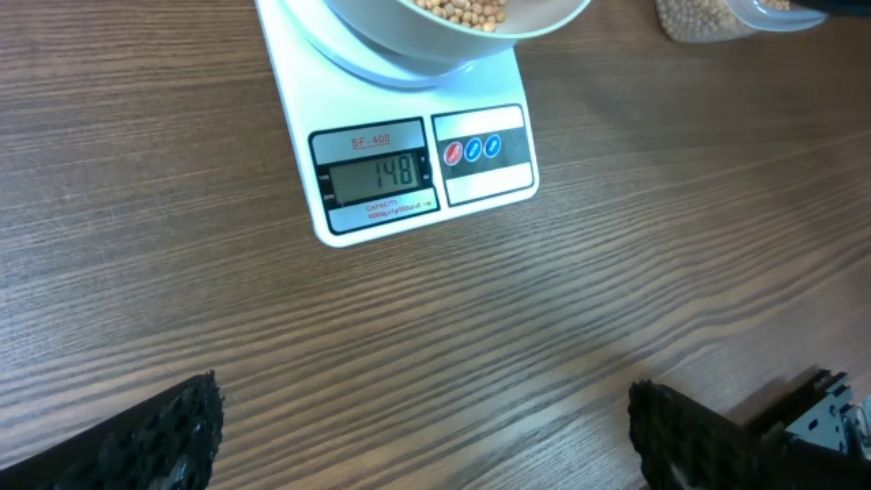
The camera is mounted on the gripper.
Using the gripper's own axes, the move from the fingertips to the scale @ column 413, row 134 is 0.014 meters to the left, 0.019 meters up and 0.185 meters forward.
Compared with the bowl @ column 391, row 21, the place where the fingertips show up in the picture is lower.
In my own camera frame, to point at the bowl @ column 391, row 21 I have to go up.
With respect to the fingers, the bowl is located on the left.
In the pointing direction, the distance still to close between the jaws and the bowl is 0.136 meters.
